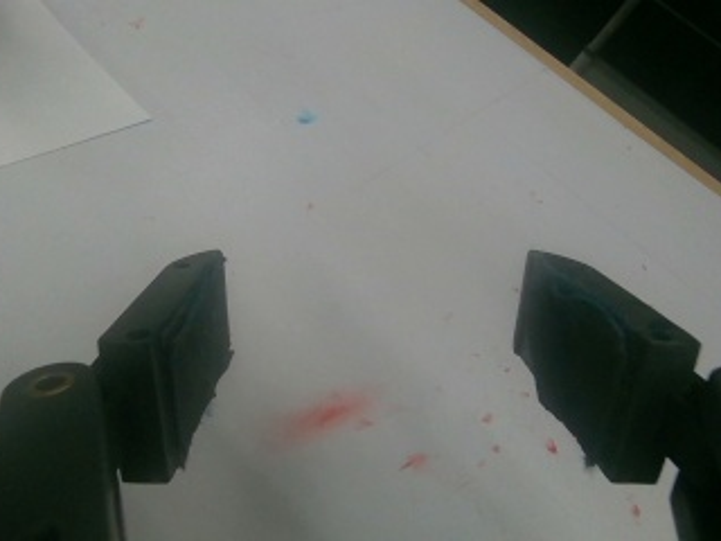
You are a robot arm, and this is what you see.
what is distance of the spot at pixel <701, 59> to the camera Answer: around 1463 mm
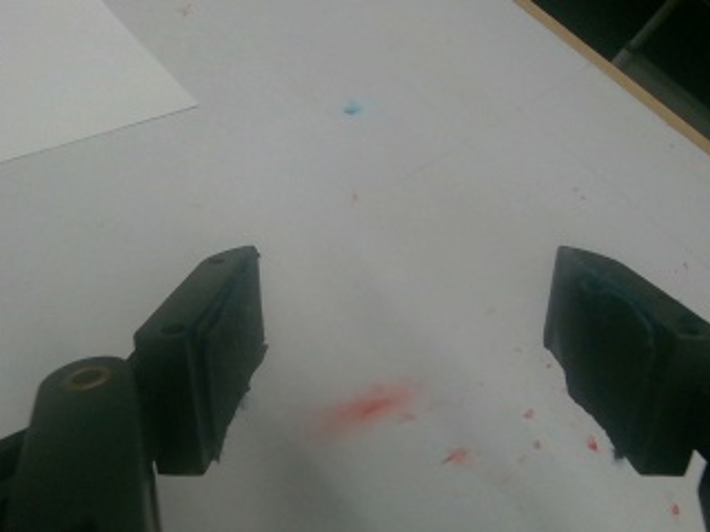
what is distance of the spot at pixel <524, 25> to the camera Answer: around 391 mm
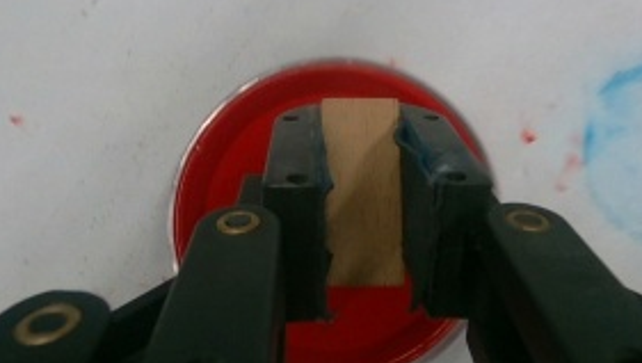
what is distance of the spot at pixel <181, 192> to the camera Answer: around 121 mm
